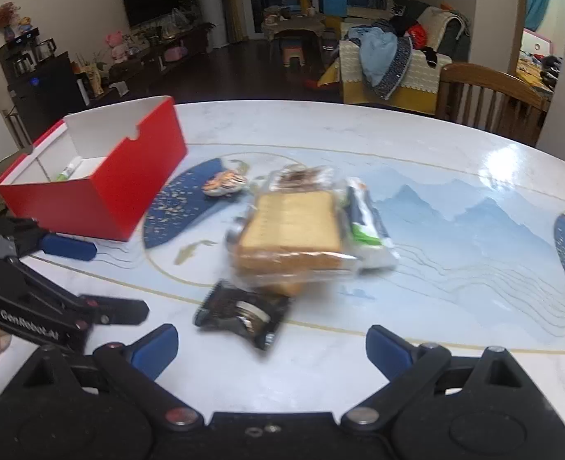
the open red box at pixel 116,189 z distance from camera - 0.333 m
deeper of the green-white packet at pixel 367,222 and the wooden chair at pixel 490,94 - The wooden chair
the point at 130,219 farther than the point at 265,364 by - 0.120 m
camera range to the black packet at pixel 243,313 - 0.250 m
farther of the point at 254,361 and the point at 154,94 - The point at 154,94
closer to viewer the point at 455,250 vs the point at 167,69 - The point at 455,250
